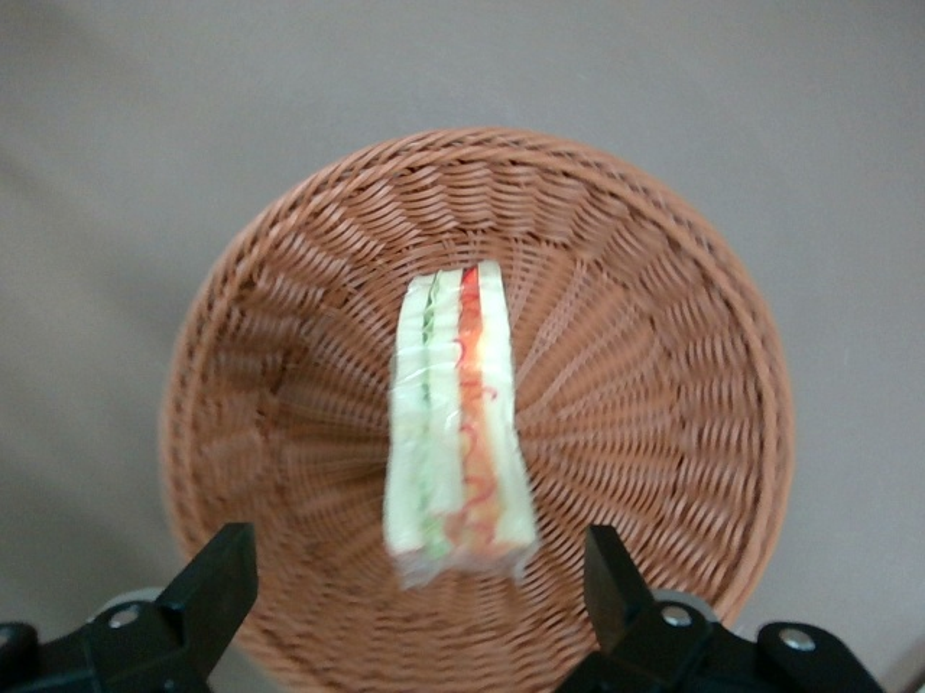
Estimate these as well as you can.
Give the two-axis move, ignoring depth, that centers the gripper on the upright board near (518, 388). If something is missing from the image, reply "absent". absent
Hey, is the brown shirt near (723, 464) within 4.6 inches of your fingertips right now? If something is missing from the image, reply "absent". absent
Where in the image do you see a sandwich, and how far from the camera (in inches)? If something is missing from the image, reply "absent". (455, 426), 8.1 inches
Can you see the basket? Yep.
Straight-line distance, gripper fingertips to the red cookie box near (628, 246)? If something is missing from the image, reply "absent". absent
